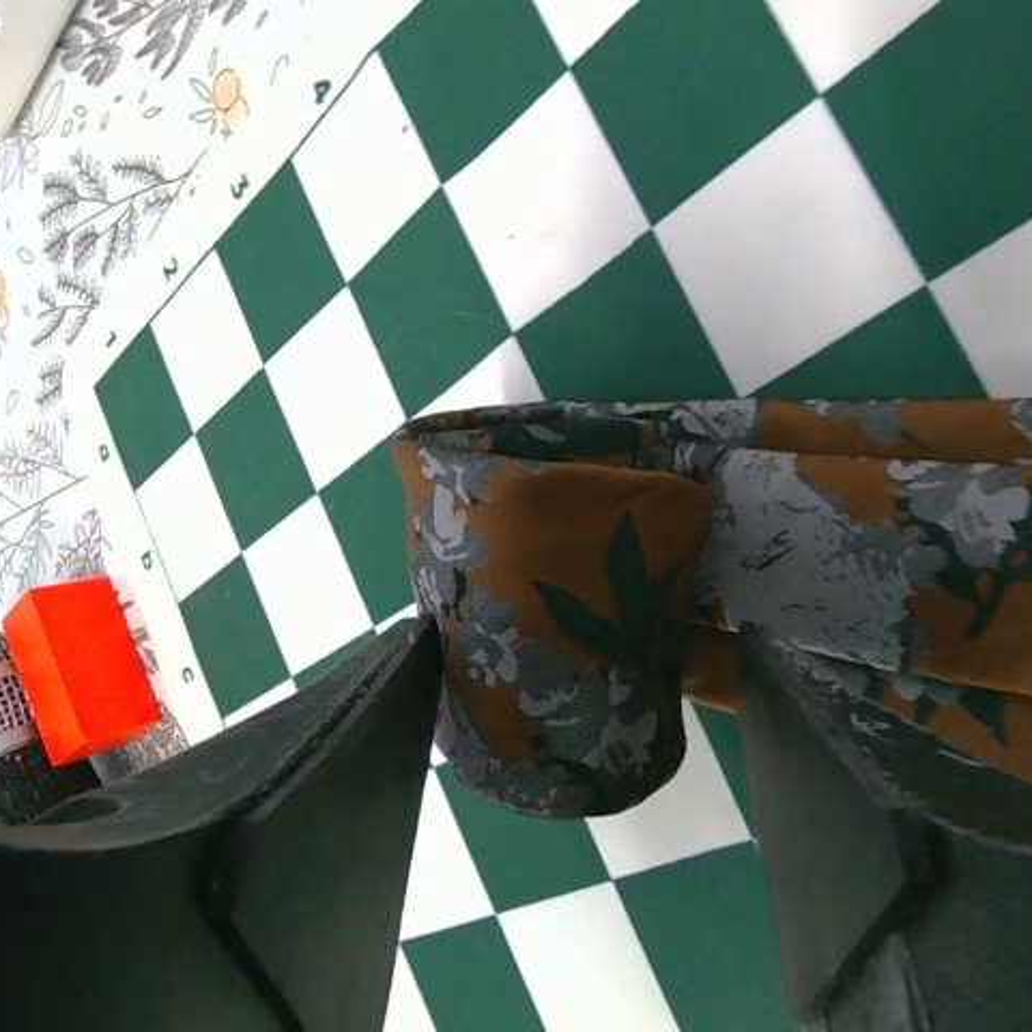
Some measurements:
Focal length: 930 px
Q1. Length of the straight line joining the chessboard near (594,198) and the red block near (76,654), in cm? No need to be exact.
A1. Best guess: 21 centimeters.

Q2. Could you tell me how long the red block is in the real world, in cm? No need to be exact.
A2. Roughly 5 centimeters at its longest.

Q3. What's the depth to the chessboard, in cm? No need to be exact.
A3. The chessboard sits about 18 centimeters away.

